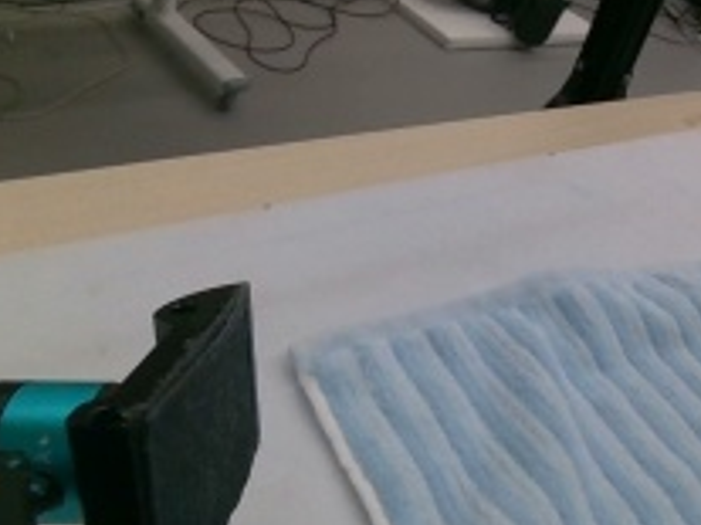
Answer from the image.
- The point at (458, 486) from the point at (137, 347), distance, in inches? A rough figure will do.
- Between the point at (458, 486) and the point at (137, 347), the distance is 5 inches.
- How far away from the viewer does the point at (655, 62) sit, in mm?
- The point at (655, 62) has a depth from the camera of 2473 millimetres.
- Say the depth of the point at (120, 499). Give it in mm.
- From the viewpoint of this photo, the point at (120, 499) is 70 millimetres away.
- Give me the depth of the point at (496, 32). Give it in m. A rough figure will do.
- The depth of the point at (496, 32) is 2.32 metres.
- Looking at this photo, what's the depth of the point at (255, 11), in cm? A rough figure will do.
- From the viewpoint of this photo, the point at (255, 11) is 219 centimetres away.
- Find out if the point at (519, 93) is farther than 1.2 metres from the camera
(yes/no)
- yes
